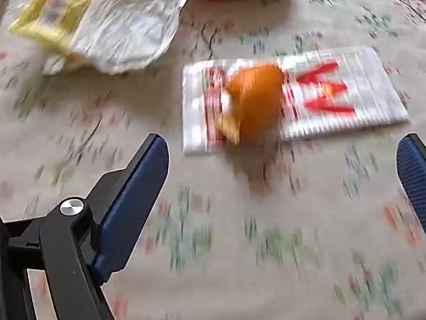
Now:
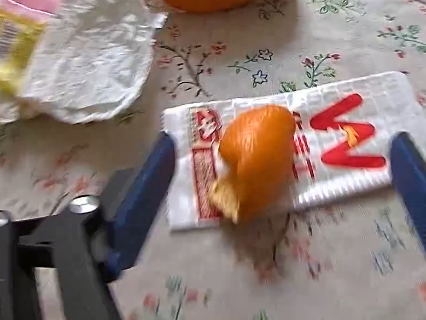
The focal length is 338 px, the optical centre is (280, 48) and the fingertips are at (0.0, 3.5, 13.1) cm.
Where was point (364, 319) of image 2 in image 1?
[334, 230]
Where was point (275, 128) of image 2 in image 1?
[268, 81]
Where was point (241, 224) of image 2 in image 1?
[240, 147]
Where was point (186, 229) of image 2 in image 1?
[196, 151]
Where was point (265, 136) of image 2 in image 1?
[260, 86]
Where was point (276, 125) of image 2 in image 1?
[269, 79]
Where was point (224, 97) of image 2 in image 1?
[230, 58]
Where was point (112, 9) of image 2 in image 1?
out of view
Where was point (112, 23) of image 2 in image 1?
[145, 0]
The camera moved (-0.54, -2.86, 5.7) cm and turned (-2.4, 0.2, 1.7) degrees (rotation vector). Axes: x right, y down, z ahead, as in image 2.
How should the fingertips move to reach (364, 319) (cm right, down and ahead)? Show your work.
Same point in image 1: (334, 230)
Lens distortion: too large to triangulate
Depth by eye ≈ 11.1 cm
Right of the camera ≈ 3.7 cm
Down from the camera ≈ 12.0 cm
From the fingertips = (right, down, depth) − fingertips = (3.7, 12.0, 11.1) − (0.0, 3.5, 13.1) = (3.7, 8.5, -2.0) cm
Between the fingers? no
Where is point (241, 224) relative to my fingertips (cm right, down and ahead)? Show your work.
Same point in image 1: (240, 147)
Lens distortion: too large to triangulate
Depth by eye ≈ 14.1 cm
Right of the camera ≈ -1.8 cm
Down from the camera ≈ 8.1 cm
From the fingertips = (right, down, depth) − fingertips = (-1.8, 8.1, 14.1) − (0.0, 3.5, 13.1) = (-1.8, 4.6, 1.0) cm
Between the fingers? no
